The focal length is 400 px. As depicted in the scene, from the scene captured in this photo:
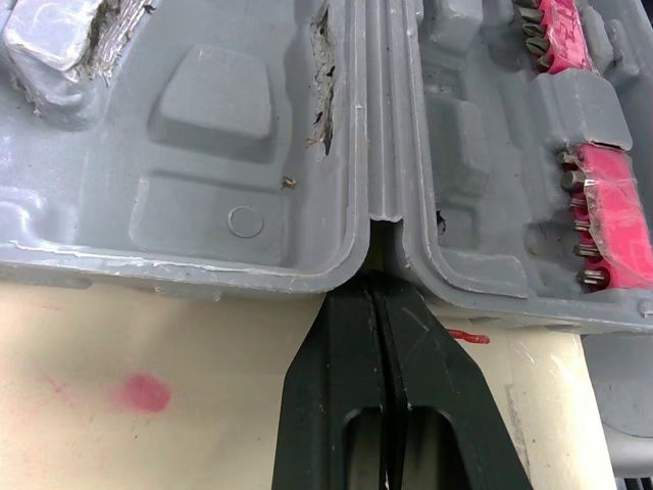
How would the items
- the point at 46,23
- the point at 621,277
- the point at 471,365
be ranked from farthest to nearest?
the point at 621,277 > the point at 46,23 > the point at 471,365

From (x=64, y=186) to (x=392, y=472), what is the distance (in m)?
0.09

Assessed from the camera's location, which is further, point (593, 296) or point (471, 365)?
point (593, 296)

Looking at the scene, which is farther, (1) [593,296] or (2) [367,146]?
(1) [593,296]

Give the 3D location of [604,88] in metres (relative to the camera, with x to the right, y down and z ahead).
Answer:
(0.091, -0.051, 0.133)

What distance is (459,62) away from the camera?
0.455 feet

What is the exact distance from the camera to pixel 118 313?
9.0 centimetres

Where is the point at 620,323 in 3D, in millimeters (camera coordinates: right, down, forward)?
(73, 20, 102)

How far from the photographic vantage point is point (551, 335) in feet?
0.39

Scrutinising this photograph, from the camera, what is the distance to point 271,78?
110 mm

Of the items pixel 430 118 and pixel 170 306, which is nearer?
pixel 170 306

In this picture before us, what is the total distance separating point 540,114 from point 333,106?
0.08 m

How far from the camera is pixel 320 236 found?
8.8 centimetres

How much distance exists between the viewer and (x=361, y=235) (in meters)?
0.08

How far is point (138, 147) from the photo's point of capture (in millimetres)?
97

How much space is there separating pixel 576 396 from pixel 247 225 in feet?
0.34

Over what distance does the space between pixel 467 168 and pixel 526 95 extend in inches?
1.89

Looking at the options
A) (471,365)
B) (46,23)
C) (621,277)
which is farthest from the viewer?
(621,277)

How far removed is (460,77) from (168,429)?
13.5cm

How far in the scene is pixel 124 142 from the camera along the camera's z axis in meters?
0.10

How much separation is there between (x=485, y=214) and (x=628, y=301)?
0.04 meters

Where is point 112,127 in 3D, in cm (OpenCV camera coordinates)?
(-5.2, -2.8, 9.7)

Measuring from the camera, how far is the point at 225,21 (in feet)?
0.38
